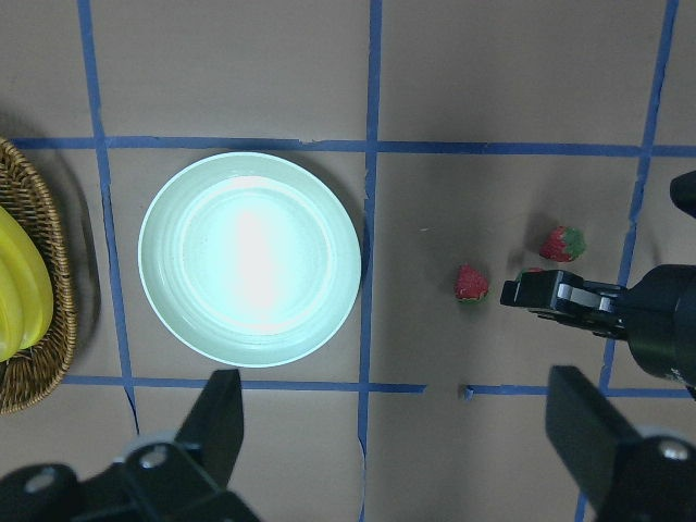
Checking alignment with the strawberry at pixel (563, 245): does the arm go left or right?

Easy: right.

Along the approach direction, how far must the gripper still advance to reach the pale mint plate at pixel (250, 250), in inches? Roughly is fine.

12 in.

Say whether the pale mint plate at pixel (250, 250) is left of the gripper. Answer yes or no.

yes

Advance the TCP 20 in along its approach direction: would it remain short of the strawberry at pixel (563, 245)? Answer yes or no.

no

